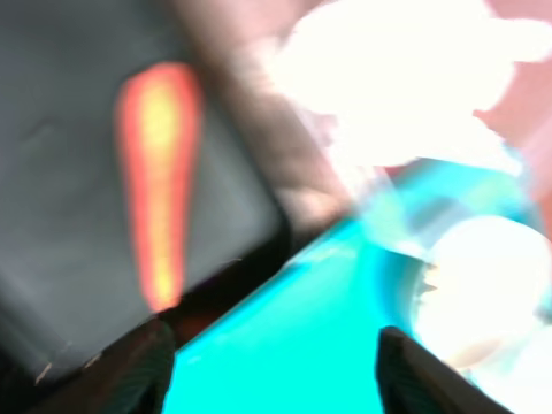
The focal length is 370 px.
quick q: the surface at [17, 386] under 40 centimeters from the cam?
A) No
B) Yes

B

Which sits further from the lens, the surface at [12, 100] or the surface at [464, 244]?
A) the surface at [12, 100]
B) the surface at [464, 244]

B

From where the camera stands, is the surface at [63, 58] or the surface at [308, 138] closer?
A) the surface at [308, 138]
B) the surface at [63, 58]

B

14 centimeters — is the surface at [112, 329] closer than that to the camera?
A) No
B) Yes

A

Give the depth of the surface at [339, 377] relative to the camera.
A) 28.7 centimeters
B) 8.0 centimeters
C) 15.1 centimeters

A

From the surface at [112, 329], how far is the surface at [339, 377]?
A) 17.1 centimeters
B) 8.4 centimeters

A

